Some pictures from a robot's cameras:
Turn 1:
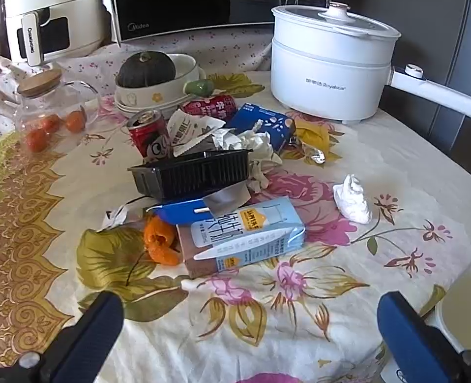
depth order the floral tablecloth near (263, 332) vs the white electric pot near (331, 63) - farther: the white electric pot
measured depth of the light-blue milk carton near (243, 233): 27.9 cm
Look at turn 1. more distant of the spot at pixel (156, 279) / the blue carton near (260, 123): the blue carton near (260, 123)
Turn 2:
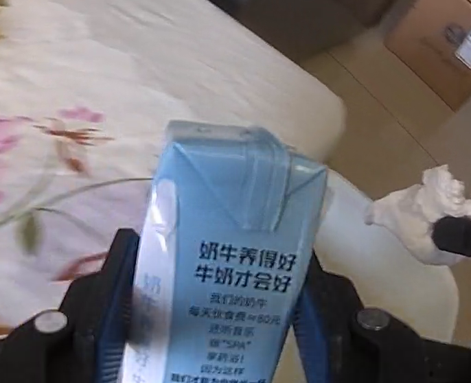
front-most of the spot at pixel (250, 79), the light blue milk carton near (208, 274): the light blue milk carton near (208, 274)
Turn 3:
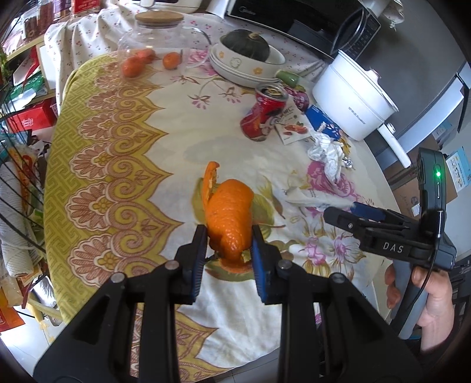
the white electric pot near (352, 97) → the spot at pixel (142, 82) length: 45.2 cm
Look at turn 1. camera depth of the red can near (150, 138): 35.6 cm
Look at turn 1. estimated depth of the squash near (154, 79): 46.4 cm
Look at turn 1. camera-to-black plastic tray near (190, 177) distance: 28.7 cm
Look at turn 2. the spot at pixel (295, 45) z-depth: 78.0 cm
